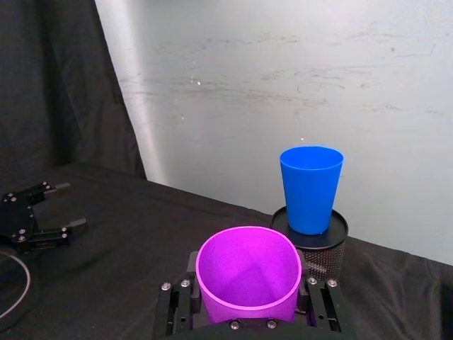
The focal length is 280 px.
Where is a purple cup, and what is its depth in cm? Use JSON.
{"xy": [249, 267], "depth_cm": 16.2}
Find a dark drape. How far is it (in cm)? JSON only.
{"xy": [64, 115], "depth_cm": 82.2}
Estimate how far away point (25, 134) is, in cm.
73.6
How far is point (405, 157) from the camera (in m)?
0.621
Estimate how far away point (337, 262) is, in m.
0.298
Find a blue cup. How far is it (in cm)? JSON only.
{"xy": [306, 187], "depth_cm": 27.0}
